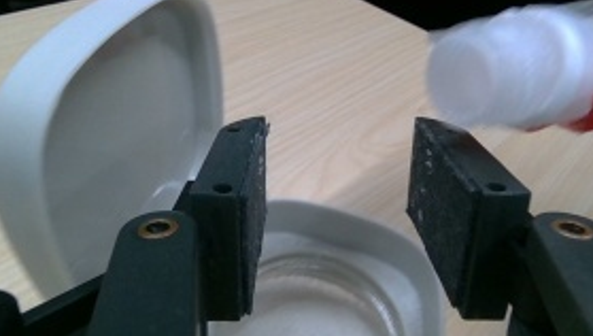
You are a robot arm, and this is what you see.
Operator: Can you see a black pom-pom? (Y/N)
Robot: N
